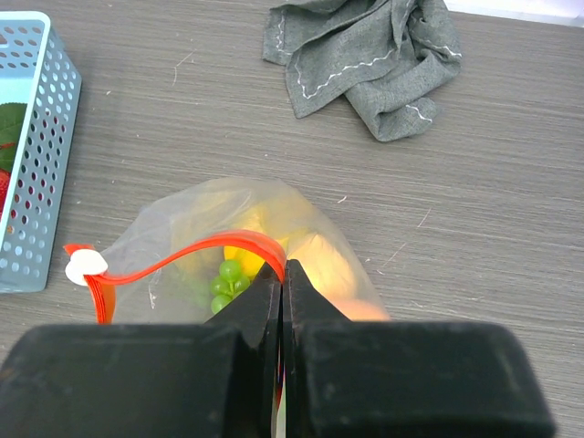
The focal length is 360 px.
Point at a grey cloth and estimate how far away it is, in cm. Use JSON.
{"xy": [381, 54], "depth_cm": 43.0}
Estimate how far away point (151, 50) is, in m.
0.463
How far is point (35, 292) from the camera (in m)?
0.361
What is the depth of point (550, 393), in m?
0.339
